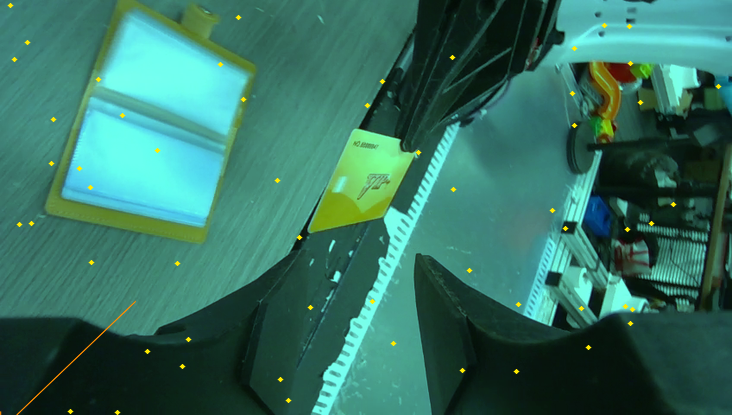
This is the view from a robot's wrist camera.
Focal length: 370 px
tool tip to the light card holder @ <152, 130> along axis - 13.6 centimeters.
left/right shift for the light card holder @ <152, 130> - Left by 15.3 centimeters.
